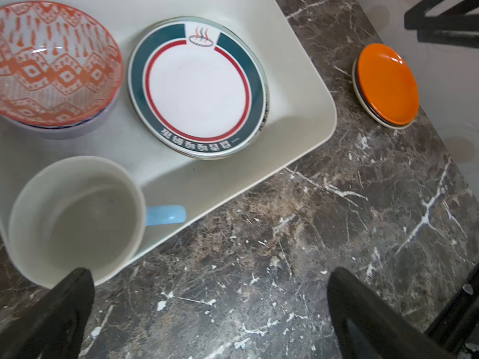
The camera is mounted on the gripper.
How far does the red-white patterned bowl seen at (x=42, y=59) sit to either side of the jaws, in cm?
Left 16.9 cm
Which direction and how far sideways to align the fingertips with the white plastic bin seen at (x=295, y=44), in cm?
Right 12.2 cm
Tell me the horizontal and vertical moves to align the end effector with the lavender bowl seen at (x=78, y=125). (Unit: cm)
Left 11.7 cm and up 0.6 cm
Estimate how much forward motion is left before the fingertips draw level with the white plastic bin. (Unit: cm)
28.9 cm
Compute the lateral displacement of the light-blue mug from the center of the fingertips. (Unit: cm)
Left 13.7 cm
How much farther forward along the tool axis is the lavender bowl seen at (x=78, y=125) than the fingertips, in cm?
14.1 cm
Is the green-rimmed plate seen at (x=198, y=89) found on the right side of the jaws from the camera's view? Yes or no?
No
The light-blue mug: how far in front of the fingers, along the direction the hand points, in cm?
13.5 cm
